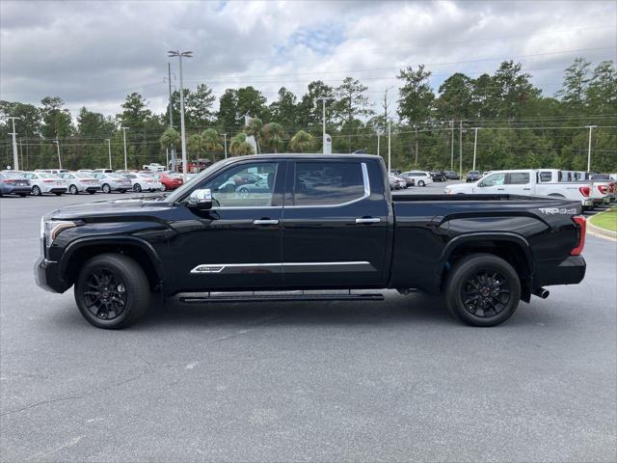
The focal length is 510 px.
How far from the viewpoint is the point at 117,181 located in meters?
37.6

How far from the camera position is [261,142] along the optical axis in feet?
205

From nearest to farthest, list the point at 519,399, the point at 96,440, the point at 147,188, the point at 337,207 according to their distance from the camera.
the point at 96,440, the point at 519,399, the point at 337,207, the point at 147,188

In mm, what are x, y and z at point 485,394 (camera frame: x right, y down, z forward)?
(1362, 1258, 3910)

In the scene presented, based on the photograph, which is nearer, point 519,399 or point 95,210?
point 519,399

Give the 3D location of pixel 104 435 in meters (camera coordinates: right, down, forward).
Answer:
(-1.33, 1.33, 3.30)

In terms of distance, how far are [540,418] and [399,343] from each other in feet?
5.53

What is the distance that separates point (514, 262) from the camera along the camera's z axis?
19.1 feet

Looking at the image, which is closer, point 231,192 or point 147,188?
point 231,192

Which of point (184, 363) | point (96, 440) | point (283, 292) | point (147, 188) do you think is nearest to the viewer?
point (96, 440)

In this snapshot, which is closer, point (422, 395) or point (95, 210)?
point (422, 395)

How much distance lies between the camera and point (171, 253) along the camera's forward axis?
5.34 m

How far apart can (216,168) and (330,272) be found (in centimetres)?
167

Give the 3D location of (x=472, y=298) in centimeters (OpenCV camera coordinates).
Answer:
(181, 74, 558)

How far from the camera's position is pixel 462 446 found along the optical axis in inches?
126

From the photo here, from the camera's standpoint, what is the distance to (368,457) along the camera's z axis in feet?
10.0

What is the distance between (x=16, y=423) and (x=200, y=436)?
1.30 meters

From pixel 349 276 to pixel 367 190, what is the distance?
37.4 inches

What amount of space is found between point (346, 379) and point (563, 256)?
2.98 meters

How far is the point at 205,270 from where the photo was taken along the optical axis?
17.6ft

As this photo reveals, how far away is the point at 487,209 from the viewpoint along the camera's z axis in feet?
18.1

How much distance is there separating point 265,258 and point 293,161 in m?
1.10

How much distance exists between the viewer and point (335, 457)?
3.05 metres
